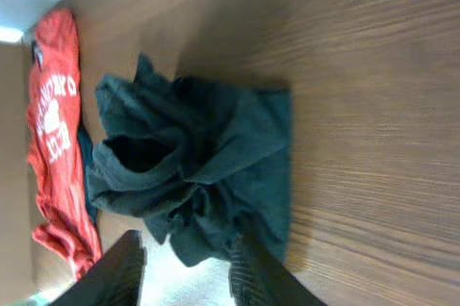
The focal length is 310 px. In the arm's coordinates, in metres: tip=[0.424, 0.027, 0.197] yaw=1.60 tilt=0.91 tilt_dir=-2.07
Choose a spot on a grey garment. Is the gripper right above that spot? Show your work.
Grey garment: at (188, 170)
Where the gripper would land: (392, 175)
Gap right in the image ≈ -0.135 m
Gap up in the image ≈ -0.002 m
Image right, in the arm's axes = (cos(yaw), sin(yaw)) = (cos(1.60), sin(1.60)) = (-0.029, 1.000)
Image up, in the arm's axes = (-sin(yaw), cos(yaw)) = (-1.000, -0.029)
Move = gap right × image right + gap up × image up = -0.135 × (-0.029, 1.000) + (-0.002) × (-1.000, -0.029) = (0.006, -0.135) m
Goal = tip + move = (0.424, 0.027) + (0.006, -0.135) = (0.430, -0.108) m
Length of the move = √(0.006² + (-0.135)²) = 0.135 m
Lined up (within 0.02 m)? 0.135 ≥ 0.02, so no
